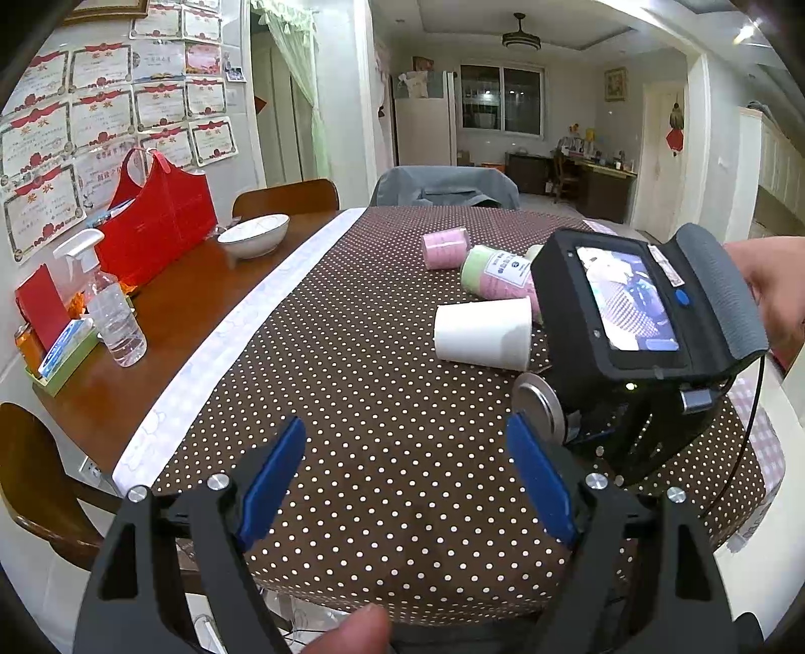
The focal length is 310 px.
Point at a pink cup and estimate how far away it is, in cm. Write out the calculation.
Position in the image: (446, 248)
Edge pixels: (443, 231), (450, 269)
Span in the image = √((450 - 443)² + (269 - 231)²) = 39 px
Actual span ≈ 5.8 cm
Distance = focal length · actual span / span in the image = 310 · 5.8 / 39 = 46.1 cm
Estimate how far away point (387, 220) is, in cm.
68.8
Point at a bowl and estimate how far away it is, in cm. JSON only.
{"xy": [255, 237], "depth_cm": 53.5}
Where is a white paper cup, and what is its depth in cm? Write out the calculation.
Position in the image: (490, 334)
Edge pixels: (434, 334), (531, 334)
Span in the image = 531 - 434 = 97 px
Actual span ≈ 8.5 cm
Distance = focal length · actual span / span in the image = 310 · 8.5 / 97 = 27.2 cm
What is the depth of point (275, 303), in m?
0.413
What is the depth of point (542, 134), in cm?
367.7
